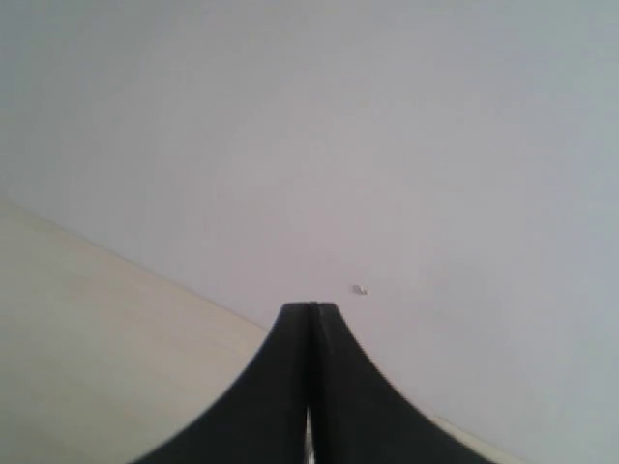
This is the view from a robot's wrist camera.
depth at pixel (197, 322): 0.634 m
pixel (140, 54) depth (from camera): 0.607 m
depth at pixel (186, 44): 0.603 m
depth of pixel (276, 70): 0.609 m
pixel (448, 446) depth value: 0.062 m
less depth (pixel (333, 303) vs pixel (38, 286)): Pixel (38, 286)
